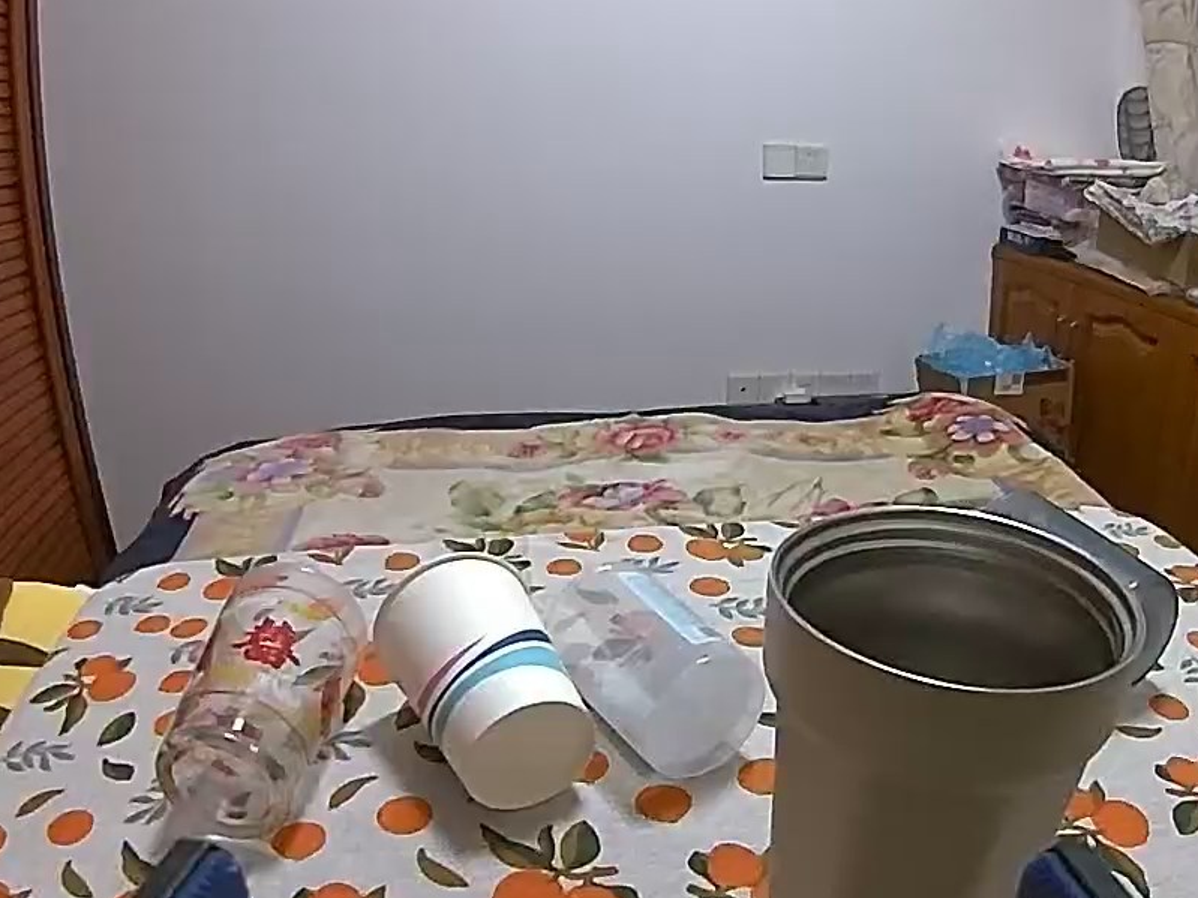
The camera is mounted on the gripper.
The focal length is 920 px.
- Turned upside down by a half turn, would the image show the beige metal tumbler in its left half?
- Yes
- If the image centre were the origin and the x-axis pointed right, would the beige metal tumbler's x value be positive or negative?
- Positive
